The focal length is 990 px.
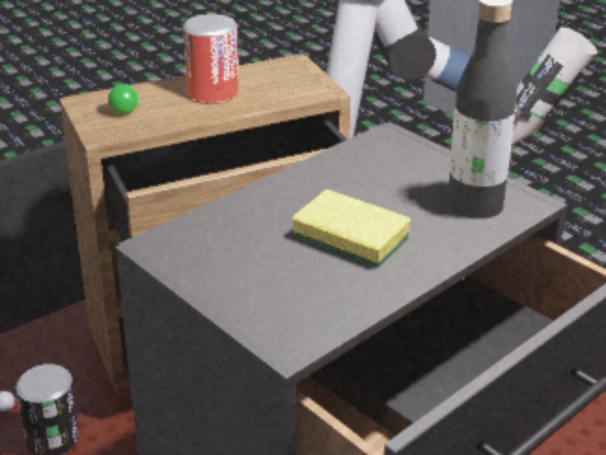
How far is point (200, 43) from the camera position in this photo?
4.396 feet

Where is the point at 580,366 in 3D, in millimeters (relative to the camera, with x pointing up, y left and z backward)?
(-133, -269, -984)

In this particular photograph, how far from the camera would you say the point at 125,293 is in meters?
1.021

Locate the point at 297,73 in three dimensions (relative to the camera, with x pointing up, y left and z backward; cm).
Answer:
(23.2, 0.9, -148.0)

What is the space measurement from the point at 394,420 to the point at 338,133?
1.736ft

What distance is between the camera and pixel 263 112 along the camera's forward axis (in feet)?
4.502

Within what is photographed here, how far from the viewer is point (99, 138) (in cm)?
130.9

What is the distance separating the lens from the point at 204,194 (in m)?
1.268

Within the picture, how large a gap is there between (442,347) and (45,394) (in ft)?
1.896

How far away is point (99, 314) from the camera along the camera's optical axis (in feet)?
4.891

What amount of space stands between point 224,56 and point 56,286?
34.41 inches

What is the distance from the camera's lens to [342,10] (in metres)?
1.632

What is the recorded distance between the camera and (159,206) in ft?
4.096

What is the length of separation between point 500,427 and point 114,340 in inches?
28.10
